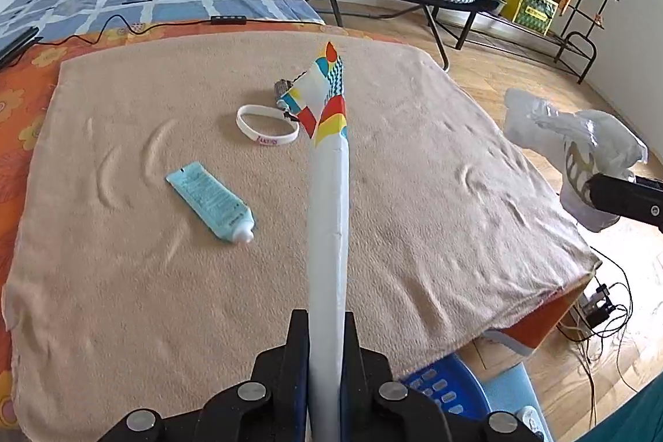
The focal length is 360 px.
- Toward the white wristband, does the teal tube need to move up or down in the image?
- up
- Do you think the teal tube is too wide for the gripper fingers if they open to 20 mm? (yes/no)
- yes
